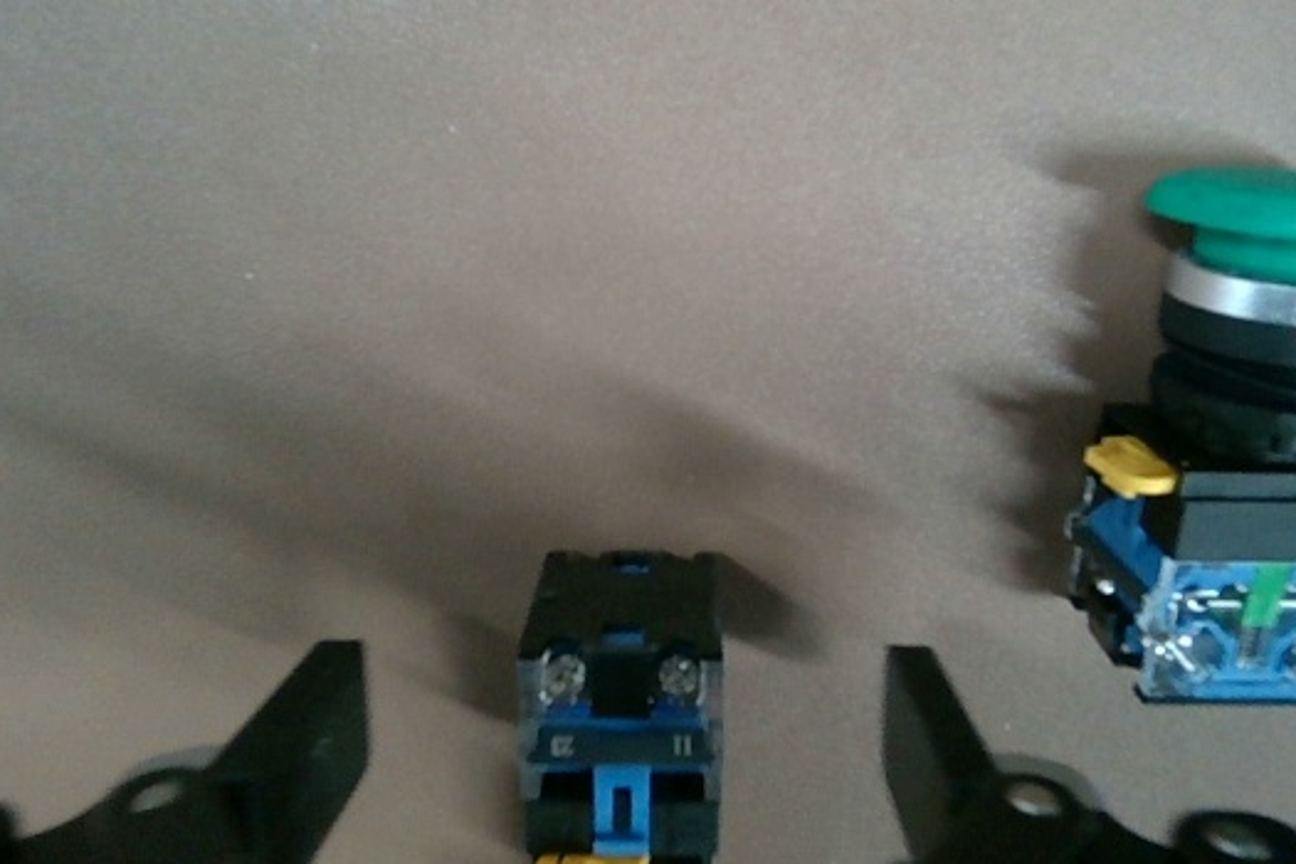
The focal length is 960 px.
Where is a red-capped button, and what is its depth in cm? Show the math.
Position in the image: (620, 734)
Edge pixels: (522, 740), (722, 740)
Size in the image = 722 - 522 = 200 px
Real size ≈ 2.9 cm
Depth = focal length × real size / size in the image = 960 × 2.9 / 200 = 13.9 cm
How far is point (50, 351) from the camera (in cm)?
15.7
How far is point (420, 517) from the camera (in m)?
0.165
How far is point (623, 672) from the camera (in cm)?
13.6
